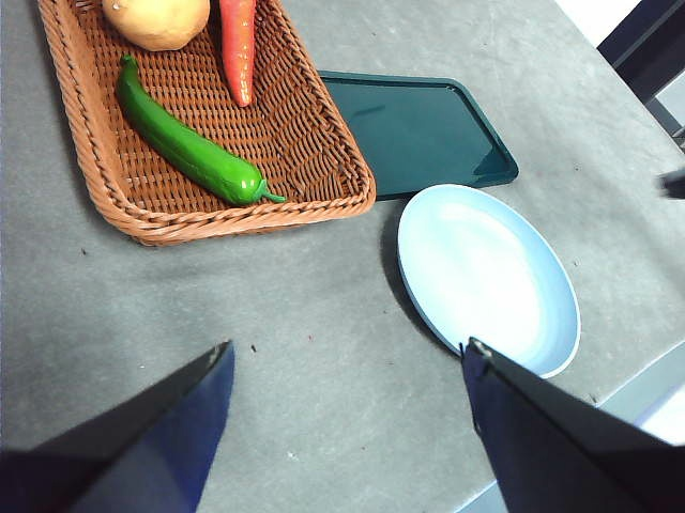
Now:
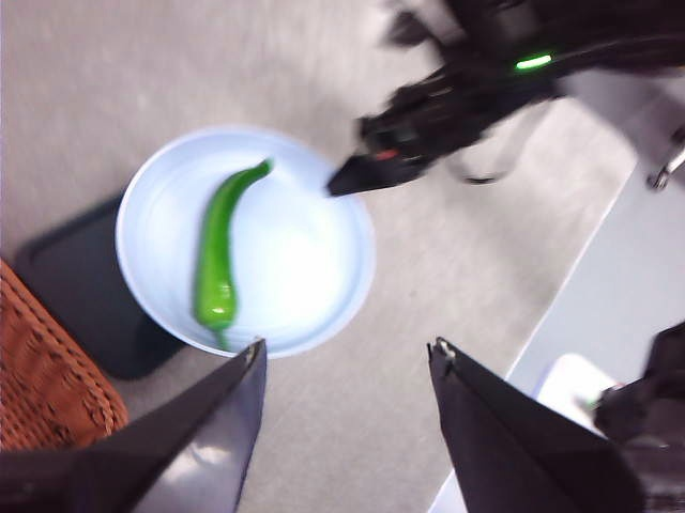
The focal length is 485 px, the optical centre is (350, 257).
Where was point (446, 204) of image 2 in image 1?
[614, 215]
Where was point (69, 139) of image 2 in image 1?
[337, 23]
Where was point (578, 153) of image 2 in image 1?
out of view
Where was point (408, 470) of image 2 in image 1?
hidden
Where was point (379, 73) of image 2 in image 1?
[573, 99]
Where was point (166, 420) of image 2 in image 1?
on the gripper
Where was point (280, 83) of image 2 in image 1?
[496, 67]
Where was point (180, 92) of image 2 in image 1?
[421, 35]
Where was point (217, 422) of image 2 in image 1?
on the gripper
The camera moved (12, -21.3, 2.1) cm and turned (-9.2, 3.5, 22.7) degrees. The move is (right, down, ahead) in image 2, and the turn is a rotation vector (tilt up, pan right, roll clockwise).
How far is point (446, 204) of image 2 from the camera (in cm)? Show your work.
Same point in image 1: (614, 215)
Lens distortion: small
Without the rotation = (614, 215) rotated by (9.2, -3.5, -22.7) degrees = (536, 43)
Shift in y = 43 − 204 = -161 px
Pixels from centre = 43 − 257 = -214 px
Depth = (focal length × move down − pixels from centre × move ahead) / shift = (485 × (-21.3) − (-214) × 2.1) / (-161) = (-10330.5 − (-449.4)) / (-161) = -9881.1 / (-161) = 61.4 cm
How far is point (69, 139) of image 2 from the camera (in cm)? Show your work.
Same point in image 1: (337, 23)
Lens distortion: small
Without the rotation = (337, 23) rotated by (9.2, -3.5, -22.7) degrees = (190, -50)
Shift in y = -50 − 139 = -189 px
Pixels from centre = -50 − 257 = -307 px
Depth = (focal length × move down − pixels from centre × move ahead) / shift = (485 × (-21.3) − (-307) × 2.1) / (-189) = (-10330.5 − (-644.7)) / (-189) = -9685.8 / (-189) = 51.2 cm
